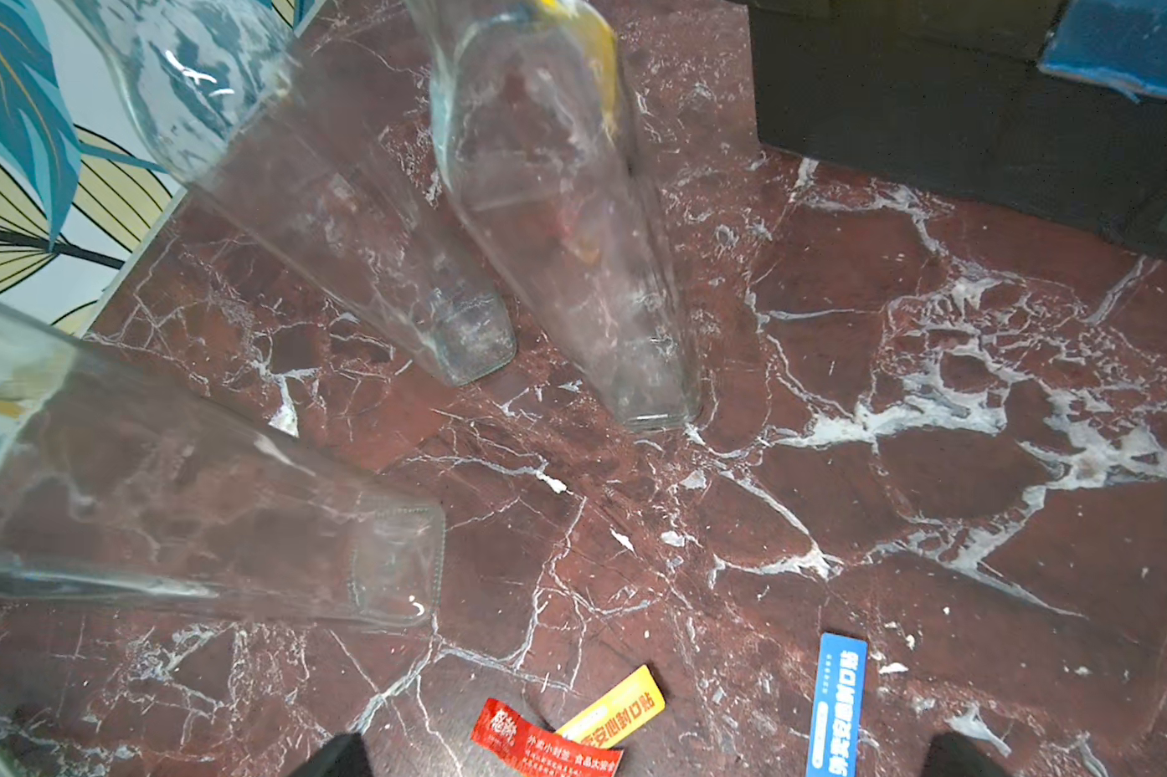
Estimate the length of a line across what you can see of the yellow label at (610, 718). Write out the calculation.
Actual span ≈ 4.7 cm
Edges: (579, 741), (656, 685)
Span in the image = sqrt((656 - 579)^2 + (741 - 685)^2) = 95 px
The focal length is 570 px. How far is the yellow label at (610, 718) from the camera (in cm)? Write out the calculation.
Depth = focal length * actual span / span in the image = 570 * 4.7 / 95 = 28.2 cm
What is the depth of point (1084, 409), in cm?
27.7
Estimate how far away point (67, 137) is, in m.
0.460
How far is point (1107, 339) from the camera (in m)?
0.284
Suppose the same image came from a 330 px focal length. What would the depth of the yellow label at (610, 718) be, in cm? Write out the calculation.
Depth = focal length * actual span / span in the image = 330 * 4.7 / 95 = 16.3 cm
